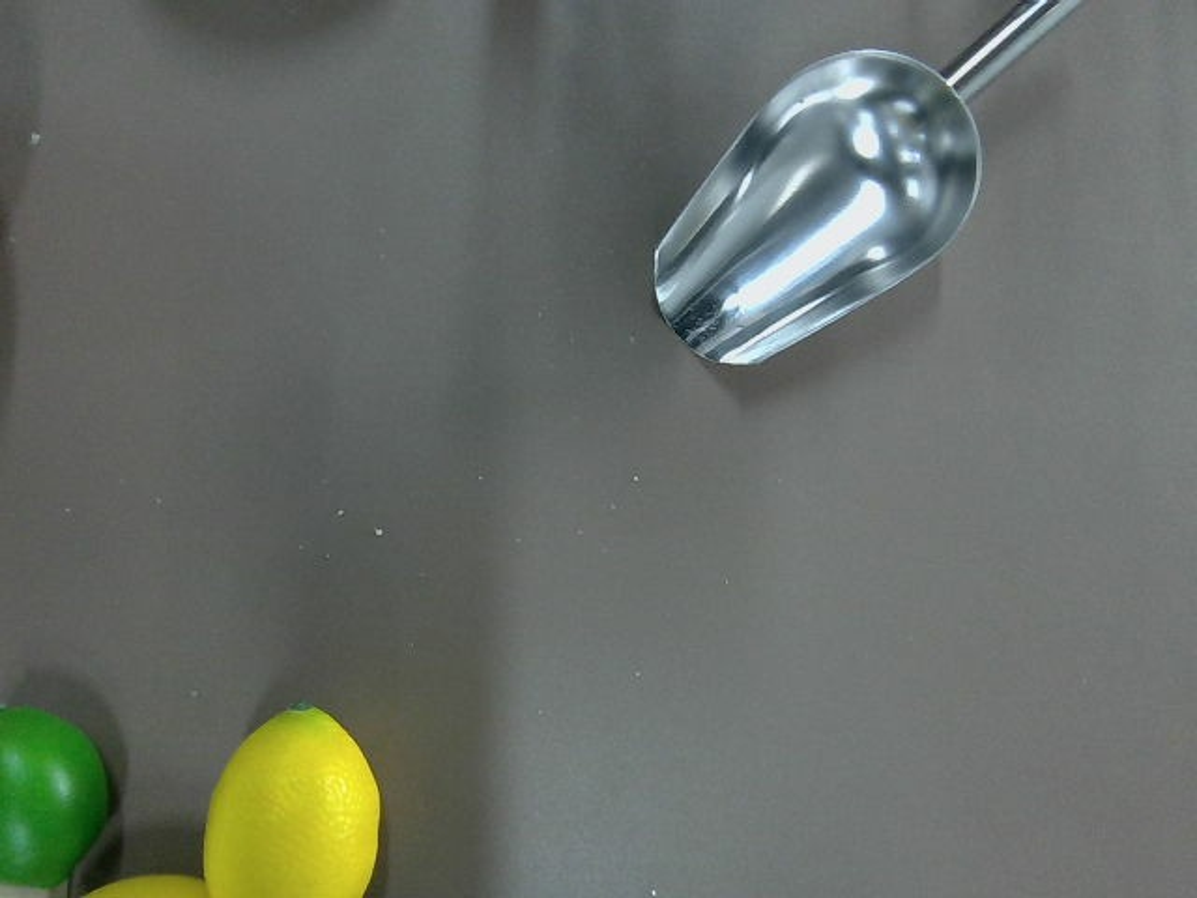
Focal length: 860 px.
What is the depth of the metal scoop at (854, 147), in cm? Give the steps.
True size ~ 9.5 cm
Opposite edges: (786, 86), (953, 236)
Size in pixels = sqrt((953 - 786)**2 + (236 - 86)**2) = 224 px
Depth = focal length * true size / size in pixels = 860 * 9.5 / 224 = 36.5 cm
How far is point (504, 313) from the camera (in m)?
0.397
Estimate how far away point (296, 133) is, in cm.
40.4
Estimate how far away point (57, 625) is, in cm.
38.3
